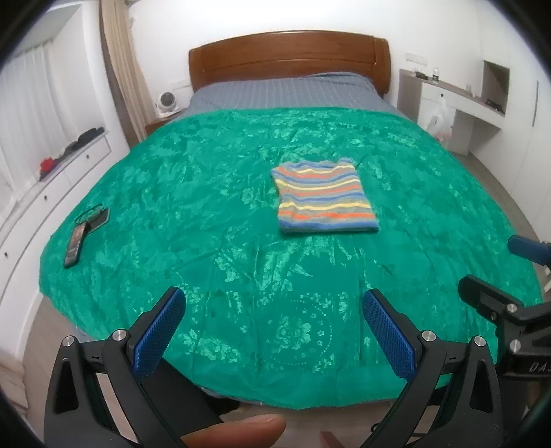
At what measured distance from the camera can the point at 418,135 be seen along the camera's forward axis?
68.3cm

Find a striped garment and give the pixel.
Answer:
(325, 200)

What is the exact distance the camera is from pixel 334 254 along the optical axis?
336 millimetres

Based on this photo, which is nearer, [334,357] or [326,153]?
[334,357]

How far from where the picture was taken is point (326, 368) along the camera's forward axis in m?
0.227

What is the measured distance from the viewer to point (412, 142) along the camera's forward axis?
638 mm

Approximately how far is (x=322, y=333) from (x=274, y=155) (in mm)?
498

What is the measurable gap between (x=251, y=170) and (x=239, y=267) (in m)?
0.303

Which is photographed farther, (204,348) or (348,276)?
(348,276)

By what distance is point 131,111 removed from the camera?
155.6 centimetres

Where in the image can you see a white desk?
(458, 103)

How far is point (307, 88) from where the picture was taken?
1.259 meters

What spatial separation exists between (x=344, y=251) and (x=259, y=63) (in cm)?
177.3

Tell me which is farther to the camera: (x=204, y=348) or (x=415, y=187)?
(x=415, y=187)

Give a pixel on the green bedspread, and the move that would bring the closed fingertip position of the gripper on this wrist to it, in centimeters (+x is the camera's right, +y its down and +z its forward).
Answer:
(214, 192), offset (-14.0, -12.0, 36.1)

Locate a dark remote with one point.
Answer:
(74,244)

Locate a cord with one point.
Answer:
[94, 207]

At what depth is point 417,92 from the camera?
1.145m

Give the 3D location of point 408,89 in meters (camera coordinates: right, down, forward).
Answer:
(1.192, -1.216, 1.265)

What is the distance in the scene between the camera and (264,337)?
0.264 meters

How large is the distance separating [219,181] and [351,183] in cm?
32.4

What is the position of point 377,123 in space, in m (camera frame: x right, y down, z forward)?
(0.477, -0.475, 0.790)
